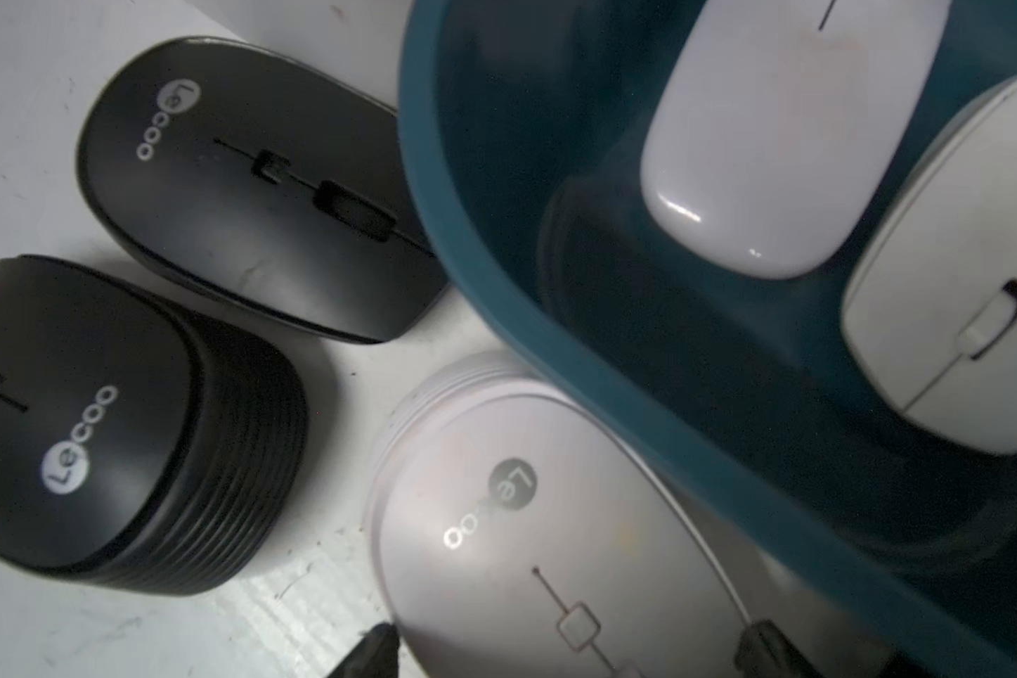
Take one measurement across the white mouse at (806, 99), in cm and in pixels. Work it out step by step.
Real span: about 5.5 cm
Endpoints: (685, 46), (900, 141)
Span in pixels = sqrt((900 - 685)^2 + (141 - 46)^2) = 235 px
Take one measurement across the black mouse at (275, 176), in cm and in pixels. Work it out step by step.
Real span: about 5.7 cm
Endpoints: (229, 300), (315, 71)
Span in pixels = sqrt((315 - 229)^2 + (300 - 71)^2) = 245 px
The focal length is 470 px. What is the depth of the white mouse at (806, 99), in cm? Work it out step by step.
Depth = focal length * real span / span in pixels = 470 * 5.5 / 235 = 11.0 cm
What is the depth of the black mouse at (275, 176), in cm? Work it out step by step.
Depth = focal length * real span / span in pixels = 470 * 5.7 / 245 = 10.9 cm
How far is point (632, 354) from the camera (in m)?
0.121
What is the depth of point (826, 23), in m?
0.112
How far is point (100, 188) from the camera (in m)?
0.105
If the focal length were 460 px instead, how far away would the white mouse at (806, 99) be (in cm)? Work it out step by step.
Depth = focal length * real span / span in pixels = 460 * 5.5 / 235 = 10.8 cm
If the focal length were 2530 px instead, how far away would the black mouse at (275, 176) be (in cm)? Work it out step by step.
Depth = focal length * real span / span in pixels = 2530 * 5.7 / 245 = 58.9 cm
